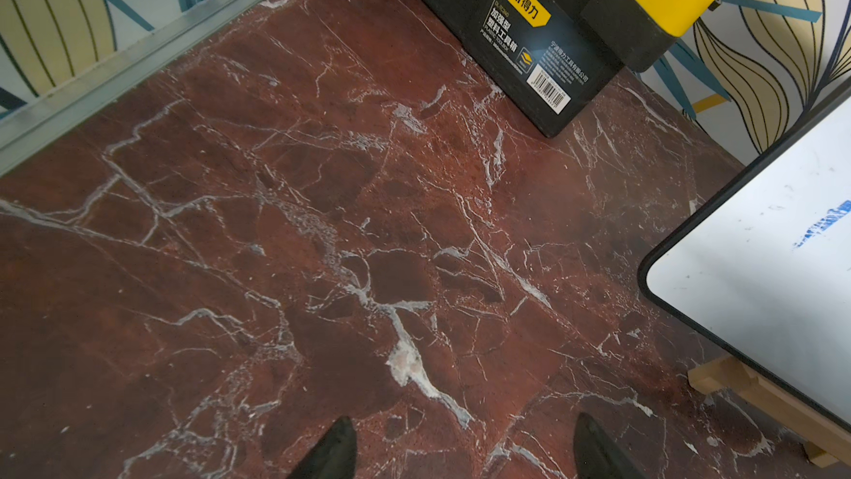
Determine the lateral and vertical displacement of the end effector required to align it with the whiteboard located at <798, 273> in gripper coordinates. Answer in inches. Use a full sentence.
The sideways and vertical offset from the gripper's axis to the whiteboard located at <798, 273> is 8.5in to the right and 0.9in down.
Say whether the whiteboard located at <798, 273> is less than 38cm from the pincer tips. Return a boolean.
true
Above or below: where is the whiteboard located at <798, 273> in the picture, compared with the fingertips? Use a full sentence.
The whiteboard located at <798, 273> appears above the fingertips in the picture.
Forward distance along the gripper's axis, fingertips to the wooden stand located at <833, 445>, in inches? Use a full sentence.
In the gripper's forward direction, the gap from the tips to the wooden stand located at <833, 445> measures 3.9in.
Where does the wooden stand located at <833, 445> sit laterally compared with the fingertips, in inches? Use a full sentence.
Centering the tool tip on the wooden stand located at <833, 445> calls for a sideways translation of 11.5in to the right.
